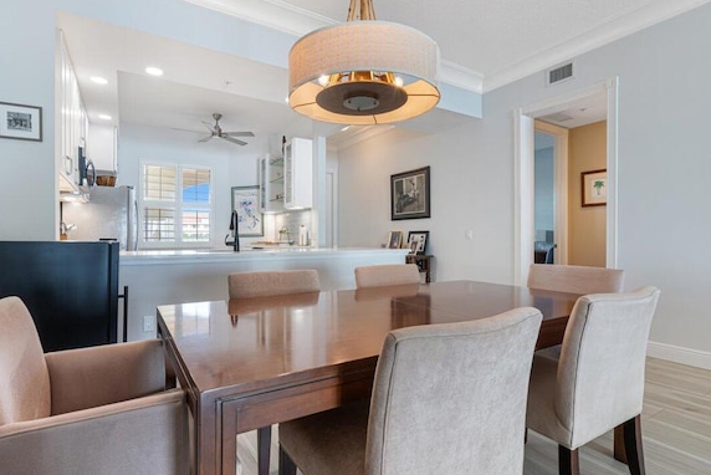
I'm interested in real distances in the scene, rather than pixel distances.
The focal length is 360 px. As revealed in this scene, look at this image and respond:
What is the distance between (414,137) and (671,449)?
4412 mm

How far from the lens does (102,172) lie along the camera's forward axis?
13.6ft

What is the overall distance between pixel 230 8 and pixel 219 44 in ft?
0.96

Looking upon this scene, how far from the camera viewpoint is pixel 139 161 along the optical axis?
544 centimetres

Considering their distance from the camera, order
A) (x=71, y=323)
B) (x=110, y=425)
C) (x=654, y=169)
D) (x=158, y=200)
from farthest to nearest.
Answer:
1. (x=158, y=200)
2. (x=654, y=169)
3. (x=71, y=323)
4. (x=110, y=425)

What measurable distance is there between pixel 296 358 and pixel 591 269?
1.81 meters

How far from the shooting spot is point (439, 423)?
0.80 metres

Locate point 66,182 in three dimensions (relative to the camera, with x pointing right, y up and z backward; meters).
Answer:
(-2.27, 0.43, -2.82)

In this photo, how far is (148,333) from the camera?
8.59 feet

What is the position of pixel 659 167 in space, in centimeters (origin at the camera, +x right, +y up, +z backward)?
(243, 56, -298)

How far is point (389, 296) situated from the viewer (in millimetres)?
1809

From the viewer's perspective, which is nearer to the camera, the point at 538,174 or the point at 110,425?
the point at 110,425

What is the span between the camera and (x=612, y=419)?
50.6 inches

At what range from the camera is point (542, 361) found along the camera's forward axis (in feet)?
5.18

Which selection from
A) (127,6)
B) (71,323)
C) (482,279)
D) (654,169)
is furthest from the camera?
(482,279)

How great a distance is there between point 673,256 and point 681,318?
19.0 inches

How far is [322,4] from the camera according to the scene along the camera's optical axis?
2.82 metres

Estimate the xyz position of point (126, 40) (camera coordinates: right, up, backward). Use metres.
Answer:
(-1.61, 1.38, -2.54)

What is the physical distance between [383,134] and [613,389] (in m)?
5.16

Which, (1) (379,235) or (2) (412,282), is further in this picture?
(1) (379,235)

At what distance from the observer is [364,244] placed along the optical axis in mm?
6392

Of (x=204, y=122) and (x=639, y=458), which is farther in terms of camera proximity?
(x=204, y=122)

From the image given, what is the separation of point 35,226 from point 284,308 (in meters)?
1.82
